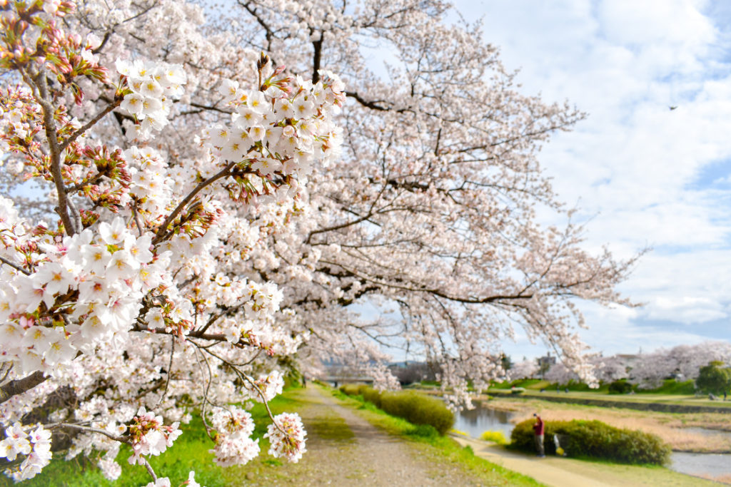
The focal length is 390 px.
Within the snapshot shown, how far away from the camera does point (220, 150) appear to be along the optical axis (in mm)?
1744

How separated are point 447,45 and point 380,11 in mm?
1583

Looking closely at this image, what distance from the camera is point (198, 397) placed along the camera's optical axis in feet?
25.8

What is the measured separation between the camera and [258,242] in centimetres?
460

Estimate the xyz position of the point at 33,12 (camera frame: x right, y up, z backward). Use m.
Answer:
(-1.14, 0.79, -1.33)

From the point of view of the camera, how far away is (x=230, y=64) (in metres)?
6.75

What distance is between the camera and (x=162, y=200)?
6.86 ft

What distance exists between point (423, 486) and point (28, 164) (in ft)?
27.4

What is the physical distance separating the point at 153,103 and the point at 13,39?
1.43 feet

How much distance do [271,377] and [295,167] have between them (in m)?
1.96

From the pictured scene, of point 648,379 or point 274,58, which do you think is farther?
point 648,379

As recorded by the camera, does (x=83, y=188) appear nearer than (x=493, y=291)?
Yes

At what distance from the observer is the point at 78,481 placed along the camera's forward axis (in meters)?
4.63

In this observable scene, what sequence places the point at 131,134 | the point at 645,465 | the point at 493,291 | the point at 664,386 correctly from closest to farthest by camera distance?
1. the point at 131,134
2. the point at 493,291
3. the point at 645,465
4. the point at 664,386

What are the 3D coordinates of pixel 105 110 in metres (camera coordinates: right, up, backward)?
(-0.95, 0.49, -1.43)

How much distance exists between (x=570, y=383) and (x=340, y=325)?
174 feet

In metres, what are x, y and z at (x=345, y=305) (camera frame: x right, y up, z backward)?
(-0.53, -1.69, -10.57)

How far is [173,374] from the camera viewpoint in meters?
6.16

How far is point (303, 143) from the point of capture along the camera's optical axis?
161cm

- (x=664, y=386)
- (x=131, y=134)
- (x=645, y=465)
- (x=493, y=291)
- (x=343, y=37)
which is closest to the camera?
(x=131, y=134)

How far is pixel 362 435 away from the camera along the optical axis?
13.0 m

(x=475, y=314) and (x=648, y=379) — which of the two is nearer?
(x=475, y=314)

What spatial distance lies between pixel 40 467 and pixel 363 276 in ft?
15.7
